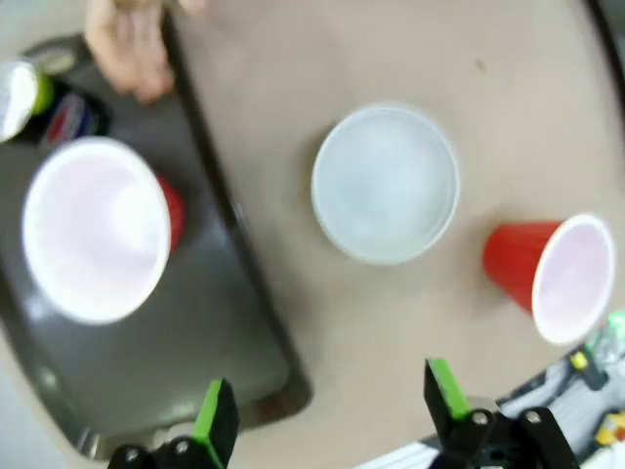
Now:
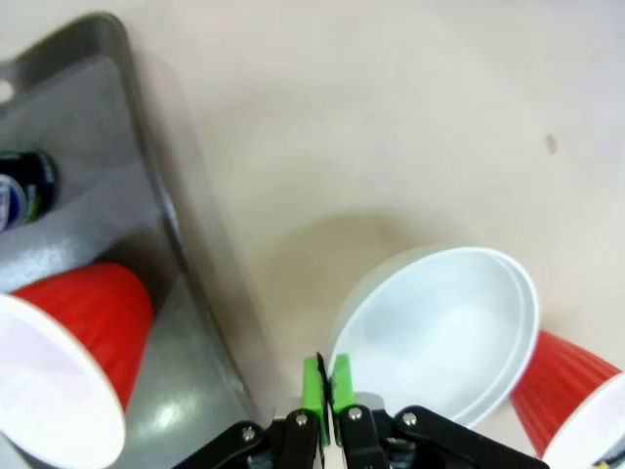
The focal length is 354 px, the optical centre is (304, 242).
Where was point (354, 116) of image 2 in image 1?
[320, 56]
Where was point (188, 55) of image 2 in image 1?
[203, 28]
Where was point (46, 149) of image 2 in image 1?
[102, 96]
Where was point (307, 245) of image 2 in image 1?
[298, 145]
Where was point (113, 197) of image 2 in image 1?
[156, 122]
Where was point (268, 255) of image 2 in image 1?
[270, 155]
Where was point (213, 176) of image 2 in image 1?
[226, 103]
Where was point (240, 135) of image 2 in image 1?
[243, 74]
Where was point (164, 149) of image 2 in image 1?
[192, 86]
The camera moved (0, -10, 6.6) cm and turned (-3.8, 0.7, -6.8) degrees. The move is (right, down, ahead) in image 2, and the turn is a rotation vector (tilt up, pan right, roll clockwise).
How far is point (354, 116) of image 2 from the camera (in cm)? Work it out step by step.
Same point in image 1: (320, 56)
Lens distortion: too large to triangulate
Depth by eye ≈ 20.0 cm
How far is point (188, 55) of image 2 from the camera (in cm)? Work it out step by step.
Same point in image 1: (203, 28)
Lens distortion: too large to triangulate
Depth by eye ≈ 17.3 cm
